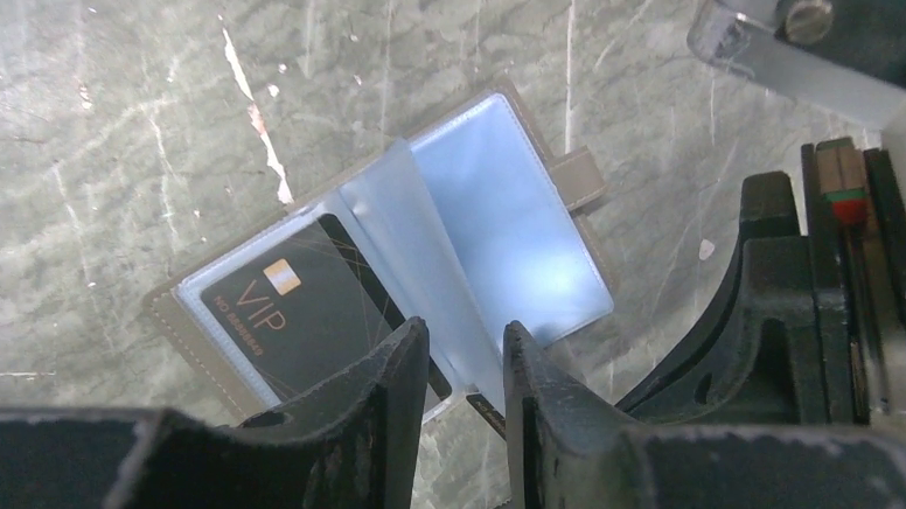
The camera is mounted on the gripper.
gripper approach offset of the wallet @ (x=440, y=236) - 5.7 centimetres.
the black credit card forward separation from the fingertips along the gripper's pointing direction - 2.9 centimetres.
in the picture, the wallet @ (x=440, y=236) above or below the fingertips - Above.
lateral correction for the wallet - Left.
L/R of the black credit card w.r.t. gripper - Left.
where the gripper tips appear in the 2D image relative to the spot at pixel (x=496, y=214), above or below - Below.
